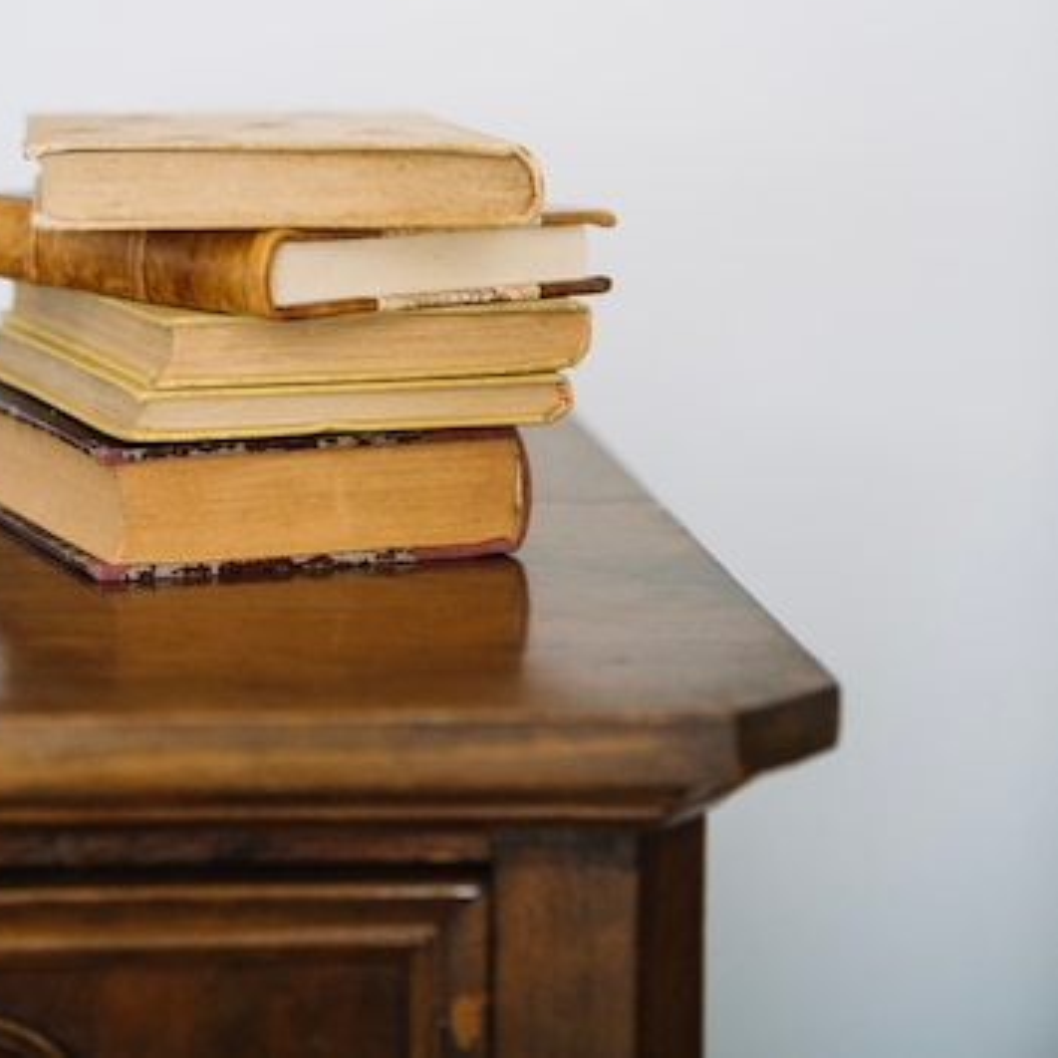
Give the depth of the stack of books relative to the camera.
A) 96.1 cm
B) 47.5 cm
C) 194.4 cm
Answer: A
i need the depth for the bottom book at pixel column 228, row 491
A) 96.1 cm
B) 168.7 cm
Answer: A
The top book at pixel column 276, row 171: more than 50 cm from the lens or not?
A) Yes
B) No
Answer: A
Any idea how far the bottom book at pixel column 228, row 491 is from the top book at pixel column 276, row 171?
A) 17.1 cm
B) 9.1 cm
C) 59.8 cm
D) 32.0 cm
Answer: B
The stack of books at pixel column 261, row 342 to the surface at column 138, row 533, how far?
A) 6.3 cm
B) 4.2 cm
Answer: A
How far is the surface at column 138, row 533 from me, looking through this camera?
A) 56.1 cm
B) 95.3 cm
C) 162.0 cm
Answer: B
In this picture, how far from the camera is the surface at column 458, row 661?
A) 88.2 cm
B) 140.7 cm
Answer: A
Need depth of the surface at column 201, row 342 from the camera.
A) 95.5 cm
B) 60.4 cm
Answer: A
